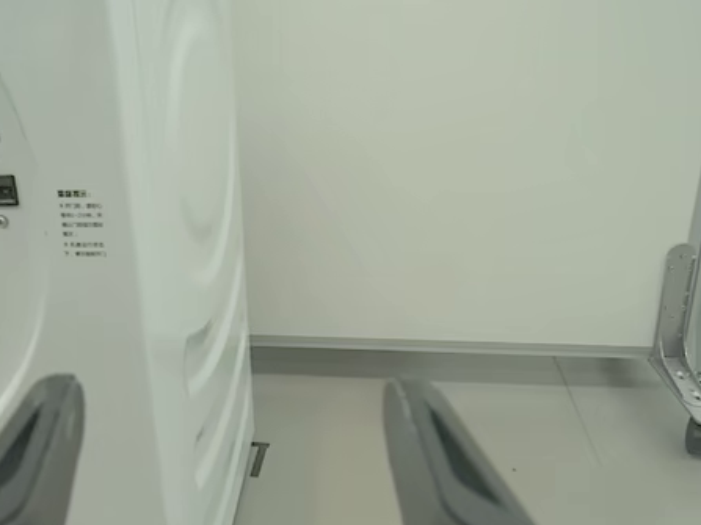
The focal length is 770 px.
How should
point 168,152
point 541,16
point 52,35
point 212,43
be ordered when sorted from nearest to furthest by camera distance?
point 52,35
point 168,152
point 212,43
point 541,16

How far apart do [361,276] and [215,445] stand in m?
0.45

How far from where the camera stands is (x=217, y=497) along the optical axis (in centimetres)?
71.4

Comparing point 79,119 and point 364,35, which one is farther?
point 364,35

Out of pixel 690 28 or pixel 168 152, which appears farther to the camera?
pixel 690 28

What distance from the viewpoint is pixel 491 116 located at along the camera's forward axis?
104.3cm

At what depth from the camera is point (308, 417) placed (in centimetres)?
109.6

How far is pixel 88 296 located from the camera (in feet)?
1.61

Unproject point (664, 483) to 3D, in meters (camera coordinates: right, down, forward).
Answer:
(0.372, 0.267, 0.985)

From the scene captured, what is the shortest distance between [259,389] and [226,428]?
0.39 metres

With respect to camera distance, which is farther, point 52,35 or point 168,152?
point 168,152

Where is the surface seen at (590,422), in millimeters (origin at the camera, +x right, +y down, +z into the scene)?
(321, 219, 1111)

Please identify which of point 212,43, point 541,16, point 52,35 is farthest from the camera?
point 541,16

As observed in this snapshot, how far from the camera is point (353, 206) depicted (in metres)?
1.08

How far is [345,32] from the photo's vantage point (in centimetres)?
100.5

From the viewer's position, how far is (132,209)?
477 mm

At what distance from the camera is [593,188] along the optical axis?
107.8 cm

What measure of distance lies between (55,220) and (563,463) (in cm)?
75.8

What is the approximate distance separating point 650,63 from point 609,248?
8.93 inches

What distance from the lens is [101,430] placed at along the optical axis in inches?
20.62

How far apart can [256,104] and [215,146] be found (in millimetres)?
291

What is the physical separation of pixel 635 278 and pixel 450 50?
1.282 feet

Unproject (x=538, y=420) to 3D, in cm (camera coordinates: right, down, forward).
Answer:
(25.5, 21.9, 111.5)
